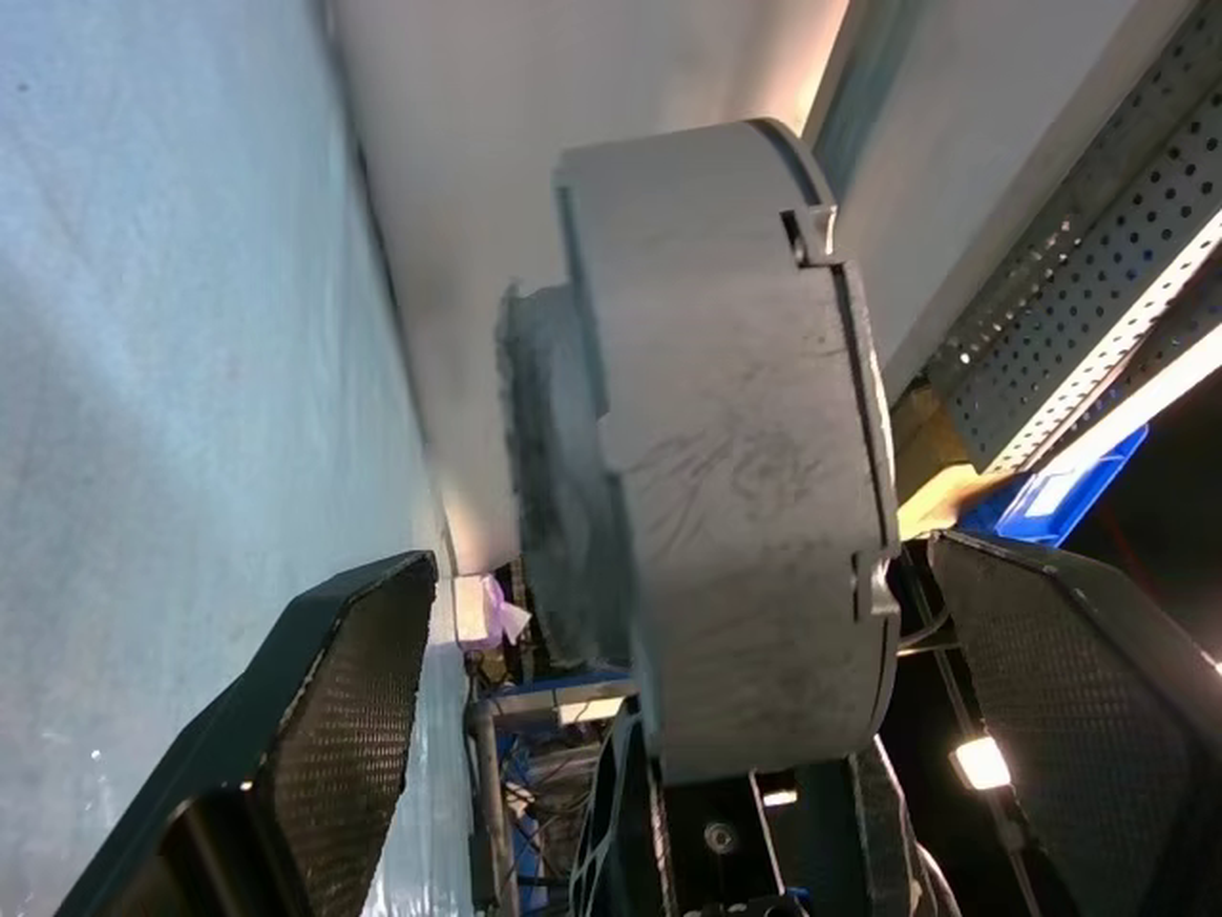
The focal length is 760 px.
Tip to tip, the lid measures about 3.5 in.
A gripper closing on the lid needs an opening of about 1.3 in.
